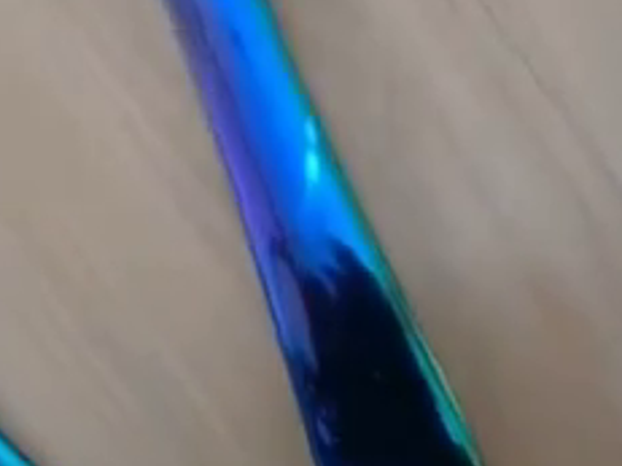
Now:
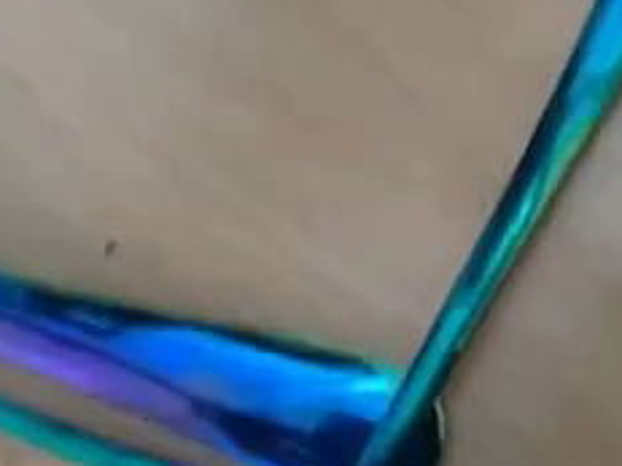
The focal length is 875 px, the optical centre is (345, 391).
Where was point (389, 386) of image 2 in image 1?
moved
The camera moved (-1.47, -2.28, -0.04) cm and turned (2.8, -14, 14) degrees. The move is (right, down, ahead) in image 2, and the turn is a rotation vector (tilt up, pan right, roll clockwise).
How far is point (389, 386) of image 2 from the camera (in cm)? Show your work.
In image 1: it moved, so can't triangulate
Estimated depth ≈ 11.9 cm
